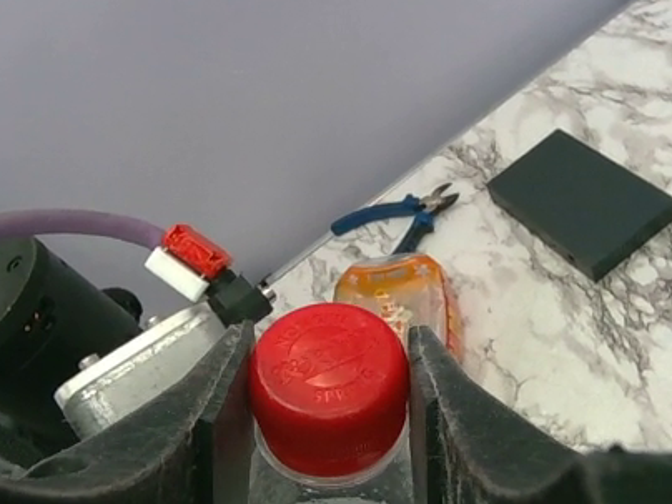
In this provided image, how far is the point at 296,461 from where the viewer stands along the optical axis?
12.4 cm

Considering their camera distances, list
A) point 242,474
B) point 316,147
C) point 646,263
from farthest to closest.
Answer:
point 316,147 → point 646,263 → point 242,474

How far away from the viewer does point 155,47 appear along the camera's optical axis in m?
0.614

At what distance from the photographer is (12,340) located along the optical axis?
213 mm

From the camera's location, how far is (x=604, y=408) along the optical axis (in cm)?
50.6

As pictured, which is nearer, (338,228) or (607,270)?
(607,270)

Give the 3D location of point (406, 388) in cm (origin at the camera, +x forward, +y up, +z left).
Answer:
(12.3, -2.6, -1.3)

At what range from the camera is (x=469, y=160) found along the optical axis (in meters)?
0.744

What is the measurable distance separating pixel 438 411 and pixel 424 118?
2.399 ft

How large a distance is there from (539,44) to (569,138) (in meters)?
0.212

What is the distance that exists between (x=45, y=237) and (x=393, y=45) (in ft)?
1.376

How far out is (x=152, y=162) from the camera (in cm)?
67.3

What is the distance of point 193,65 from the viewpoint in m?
0.638

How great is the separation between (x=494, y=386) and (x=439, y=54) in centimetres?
39.8

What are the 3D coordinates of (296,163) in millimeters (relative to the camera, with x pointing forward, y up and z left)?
(749, 101, 44)

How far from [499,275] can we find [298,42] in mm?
312

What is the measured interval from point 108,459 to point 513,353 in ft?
1.743

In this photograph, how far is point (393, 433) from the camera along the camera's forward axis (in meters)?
0.123

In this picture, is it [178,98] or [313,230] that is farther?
[313,230]

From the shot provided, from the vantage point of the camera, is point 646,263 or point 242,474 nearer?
point 242,474

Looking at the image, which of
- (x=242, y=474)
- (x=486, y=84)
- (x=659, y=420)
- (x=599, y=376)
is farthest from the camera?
(x=486, y=84)

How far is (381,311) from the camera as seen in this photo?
60.7 cm

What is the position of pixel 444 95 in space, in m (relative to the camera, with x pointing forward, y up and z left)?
(0.789, 0.190, -0.133)
